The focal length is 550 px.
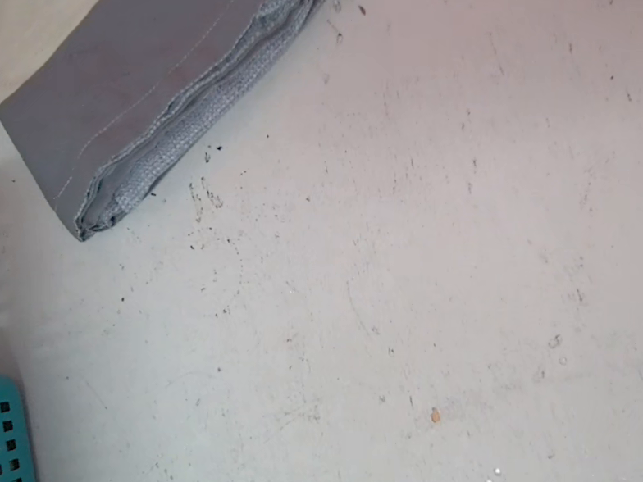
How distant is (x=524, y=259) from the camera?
0.253 metres

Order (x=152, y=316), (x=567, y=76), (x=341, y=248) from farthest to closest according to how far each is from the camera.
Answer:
(x=152, y=316), (x=341, y=248), (x=567, y=76)

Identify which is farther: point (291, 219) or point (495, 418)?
point (291, 219)

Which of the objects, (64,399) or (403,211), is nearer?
(403,211)

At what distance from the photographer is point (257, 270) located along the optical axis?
304 mm

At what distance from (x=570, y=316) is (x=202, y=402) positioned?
7.74 inches

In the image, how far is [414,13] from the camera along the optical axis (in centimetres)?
28.3

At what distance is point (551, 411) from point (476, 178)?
106 mm

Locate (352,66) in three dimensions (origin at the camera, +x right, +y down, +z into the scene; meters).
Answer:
(0.017, -0.086, 0.293)

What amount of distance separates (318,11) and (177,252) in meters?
0.150

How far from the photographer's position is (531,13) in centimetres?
26.1

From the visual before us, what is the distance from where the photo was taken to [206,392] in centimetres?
30.9

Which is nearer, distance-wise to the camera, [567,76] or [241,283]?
[567,76]

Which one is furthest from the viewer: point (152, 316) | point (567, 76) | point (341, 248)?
point (152, 316)

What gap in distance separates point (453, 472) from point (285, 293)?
118 millimetres

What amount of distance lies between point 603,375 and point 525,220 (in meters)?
0.072

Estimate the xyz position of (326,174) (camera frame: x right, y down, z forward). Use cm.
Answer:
(0.3, -3.3, 29.3)

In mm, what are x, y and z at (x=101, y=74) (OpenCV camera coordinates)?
(-129, -91, 330)

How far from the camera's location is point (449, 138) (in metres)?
0.271

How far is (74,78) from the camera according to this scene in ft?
1.109

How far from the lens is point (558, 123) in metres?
0.252

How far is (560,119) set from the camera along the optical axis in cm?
25.2

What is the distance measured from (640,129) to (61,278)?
33.2cm
